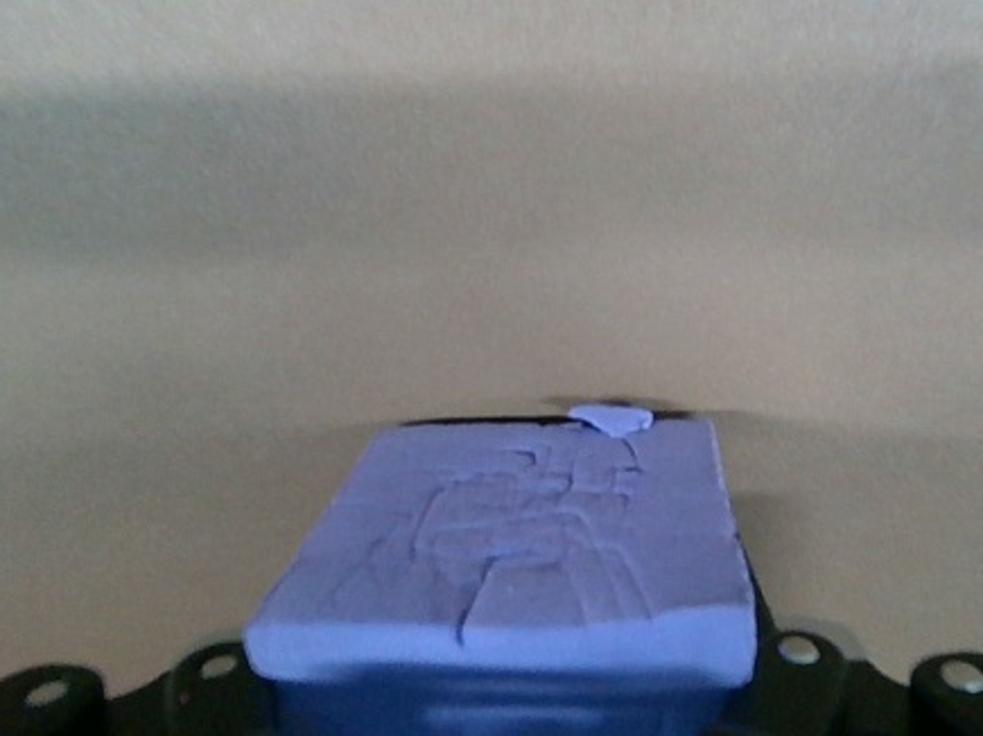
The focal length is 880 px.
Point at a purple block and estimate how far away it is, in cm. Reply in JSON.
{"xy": [525, 549], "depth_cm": 11.4}
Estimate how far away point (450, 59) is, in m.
0.15
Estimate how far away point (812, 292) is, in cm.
15.7
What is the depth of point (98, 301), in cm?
16.0
